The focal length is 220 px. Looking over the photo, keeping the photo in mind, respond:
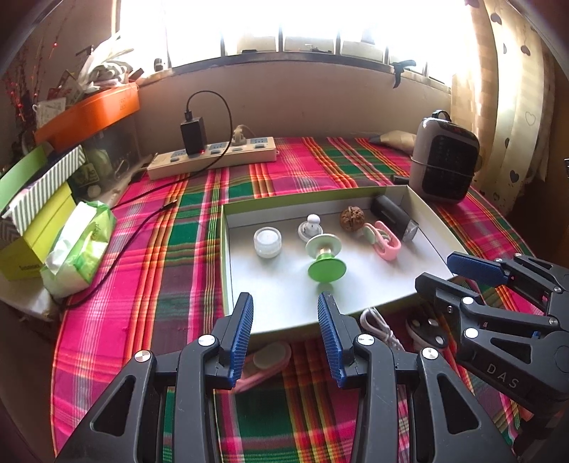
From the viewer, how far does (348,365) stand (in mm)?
69

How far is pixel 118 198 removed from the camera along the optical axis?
0.325 metres

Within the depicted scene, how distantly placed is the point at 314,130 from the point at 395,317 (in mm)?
482

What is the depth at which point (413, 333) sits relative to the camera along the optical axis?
135mm

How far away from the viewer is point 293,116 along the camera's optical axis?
47.3 centimetres

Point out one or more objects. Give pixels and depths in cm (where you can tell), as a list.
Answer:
- pink flat case [267,363]: 12.6 cm
- white cable [376,326]

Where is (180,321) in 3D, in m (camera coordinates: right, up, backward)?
(-0.090, -0.069, -0.167)

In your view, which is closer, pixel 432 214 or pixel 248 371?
pixel 248 371

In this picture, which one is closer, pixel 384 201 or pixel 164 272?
pixel 164 272

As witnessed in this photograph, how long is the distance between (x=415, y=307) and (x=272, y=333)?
5.33 inches

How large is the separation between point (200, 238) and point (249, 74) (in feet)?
1.359

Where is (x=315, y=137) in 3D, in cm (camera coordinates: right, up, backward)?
(7.6, 25.0, -48.0)

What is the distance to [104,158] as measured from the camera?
319mm

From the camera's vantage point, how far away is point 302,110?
466 mm

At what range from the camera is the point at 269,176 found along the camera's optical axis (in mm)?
337

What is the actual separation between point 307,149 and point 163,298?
1.257ft

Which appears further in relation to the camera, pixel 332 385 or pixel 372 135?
pixel 372 135

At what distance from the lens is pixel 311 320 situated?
170 mm
